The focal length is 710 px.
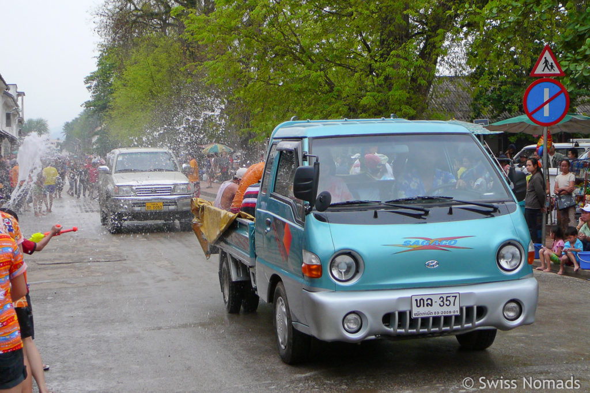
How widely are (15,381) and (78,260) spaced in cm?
921

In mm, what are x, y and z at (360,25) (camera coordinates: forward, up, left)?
(16719, 4045, -1560)

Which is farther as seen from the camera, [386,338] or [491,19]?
[491,19]

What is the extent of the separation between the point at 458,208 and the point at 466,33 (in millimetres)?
12892

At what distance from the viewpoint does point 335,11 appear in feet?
58.5

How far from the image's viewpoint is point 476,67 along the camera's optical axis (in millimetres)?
18281

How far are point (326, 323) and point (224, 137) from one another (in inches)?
1482

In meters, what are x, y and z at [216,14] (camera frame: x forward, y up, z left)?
(17.92, 4.63, 1.98)

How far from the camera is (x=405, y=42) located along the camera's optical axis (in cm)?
1716

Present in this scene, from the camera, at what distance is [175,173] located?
18.3 metres

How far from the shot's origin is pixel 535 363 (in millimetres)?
5730

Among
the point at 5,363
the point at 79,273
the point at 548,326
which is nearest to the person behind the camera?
the point at 5,363

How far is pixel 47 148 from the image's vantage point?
41531 mm

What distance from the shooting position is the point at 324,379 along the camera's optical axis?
5438 mm

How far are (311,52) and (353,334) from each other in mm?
13403

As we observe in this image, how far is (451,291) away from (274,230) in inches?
66.7

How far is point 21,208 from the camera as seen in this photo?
25.8m

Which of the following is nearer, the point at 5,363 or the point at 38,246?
the point at 5,363

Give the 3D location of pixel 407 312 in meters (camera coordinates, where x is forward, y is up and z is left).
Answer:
(5.05, -0.83, -0.80)

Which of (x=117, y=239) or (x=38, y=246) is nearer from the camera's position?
(x=38, y=246)

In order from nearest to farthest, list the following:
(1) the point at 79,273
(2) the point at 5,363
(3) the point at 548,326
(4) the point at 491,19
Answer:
1. (2) the point at 5,363
2. (3) the point at 548,326
3. (1) the point at 79,273
4. (4) the point at 491,19

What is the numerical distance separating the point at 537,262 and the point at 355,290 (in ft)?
24.2

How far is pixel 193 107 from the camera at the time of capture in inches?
1537
